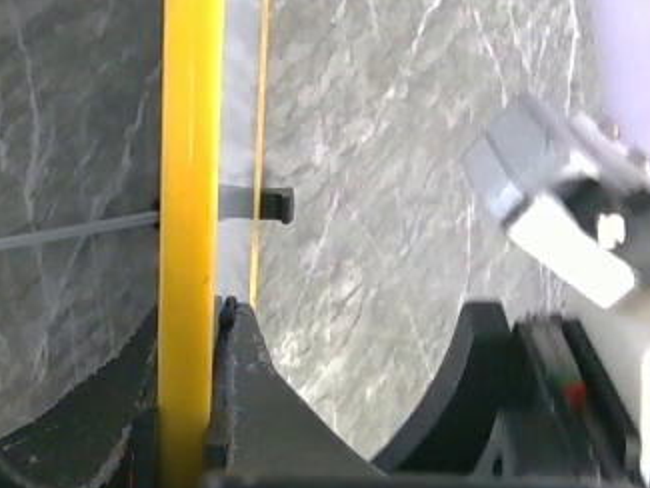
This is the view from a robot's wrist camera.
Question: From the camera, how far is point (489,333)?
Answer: 0.213 m.

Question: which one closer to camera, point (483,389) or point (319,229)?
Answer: Point (483,389).

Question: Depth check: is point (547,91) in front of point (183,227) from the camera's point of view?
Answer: No.

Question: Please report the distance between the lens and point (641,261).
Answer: 0.166 m.

